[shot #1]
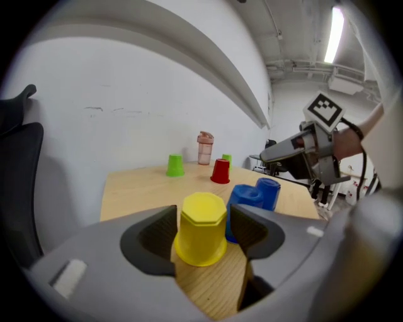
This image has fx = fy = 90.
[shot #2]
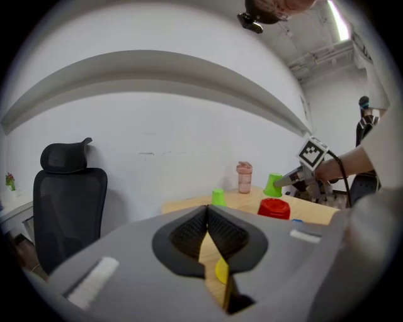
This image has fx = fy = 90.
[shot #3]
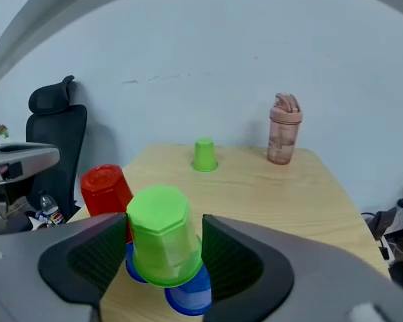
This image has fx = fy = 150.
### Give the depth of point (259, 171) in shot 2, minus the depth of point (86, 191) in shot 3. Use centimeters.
62.9 centimetres

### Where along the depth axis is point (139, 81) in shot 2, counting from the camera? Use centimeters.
39.4 centimetres

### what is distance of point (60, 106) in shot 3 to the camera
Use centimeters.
43.4 centimetres

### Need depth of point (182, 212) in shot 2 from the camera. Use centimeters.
9.1 centimetres

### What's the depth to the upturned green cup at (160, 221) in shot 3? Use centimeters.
8.1 centimetres

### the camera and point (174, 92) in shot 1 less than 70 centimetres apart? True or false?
True

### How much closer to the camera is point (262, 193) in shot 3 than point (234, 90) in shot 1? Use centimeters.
53.2 centimetres

